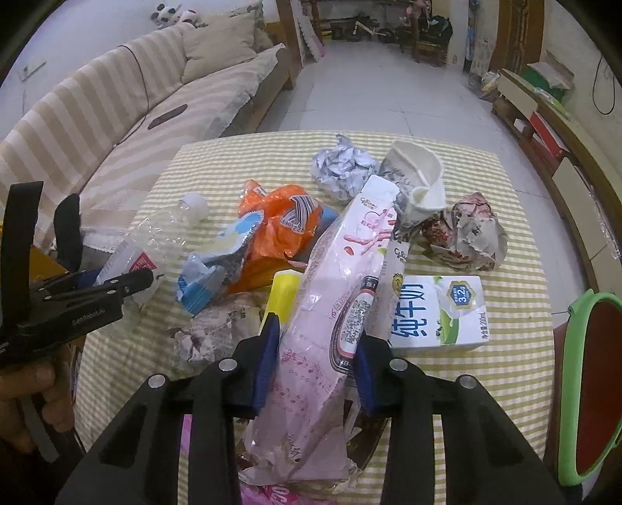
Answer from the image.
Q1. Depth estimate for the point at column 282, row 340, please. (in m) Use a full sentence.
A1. The distance from the camera to the point at column 282, row 340 comes out to 0.105 metres.

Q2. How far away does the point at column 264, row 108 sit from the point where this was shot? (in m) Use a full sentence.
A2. The point at column 264, row 108 is at a depth of 1.011 metres.

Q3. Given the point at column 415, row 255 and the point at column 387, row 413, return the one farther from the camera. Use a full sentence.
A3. Of the two, the point at column 415, row 255 and the point at column 387, row 413, the farther is the point at column 415, row 255.

